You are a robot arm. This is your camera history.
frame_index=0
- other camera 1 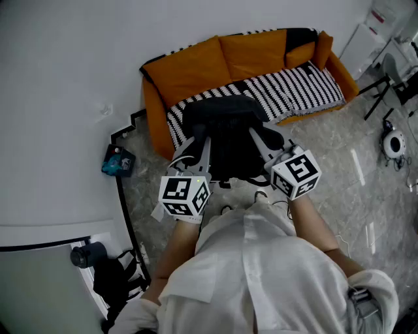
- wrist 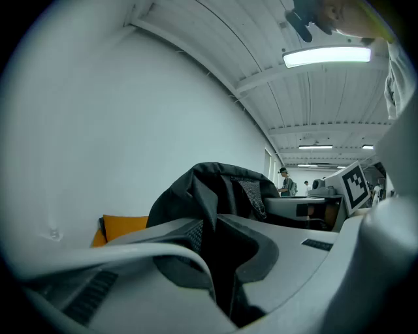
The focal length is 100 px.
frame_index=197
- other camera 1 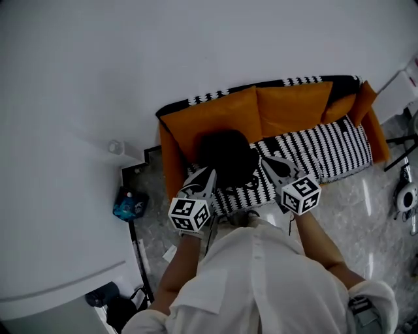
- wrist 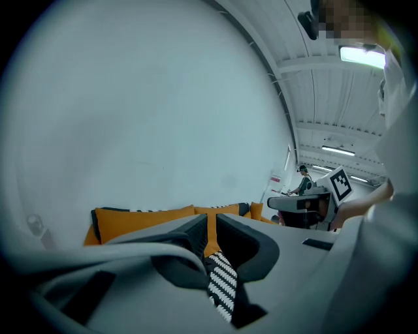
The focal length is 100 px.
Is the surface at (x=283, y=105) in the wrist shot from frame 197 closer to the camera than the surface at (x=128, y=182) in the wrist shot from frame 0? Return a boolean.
False
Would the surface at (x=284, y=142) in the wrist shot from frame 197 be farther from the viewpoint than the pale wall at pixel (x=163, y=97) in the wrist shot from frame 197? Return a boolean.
True
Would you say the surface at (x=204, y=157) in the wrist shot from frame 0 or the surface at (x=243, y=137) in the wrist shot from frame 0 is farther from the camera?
The surface at (x=243, y=137) in the wrist shot from frame 0
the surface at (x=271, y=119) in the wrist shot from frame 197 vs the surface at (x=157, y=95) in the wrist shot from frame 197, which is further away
The surface at (x=271, y=119) in the wrist shot from frame 197
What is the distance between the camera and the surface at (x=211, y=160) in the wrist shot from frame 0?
1.34 m
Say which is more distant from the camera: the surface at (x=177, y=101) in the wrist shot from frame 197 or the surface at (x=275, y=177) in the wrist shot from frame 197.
The surface at (x=275, y=177) in the wrist shot from frame 197
